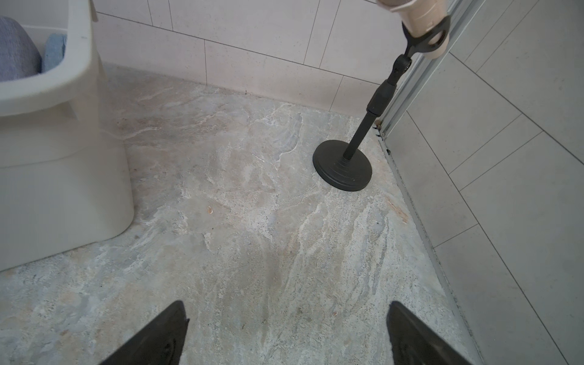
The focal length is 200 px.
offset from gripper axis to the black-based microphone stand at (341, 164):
0.10 m right, 0.03 m down
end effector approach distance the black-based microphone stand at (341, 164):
0.29 m
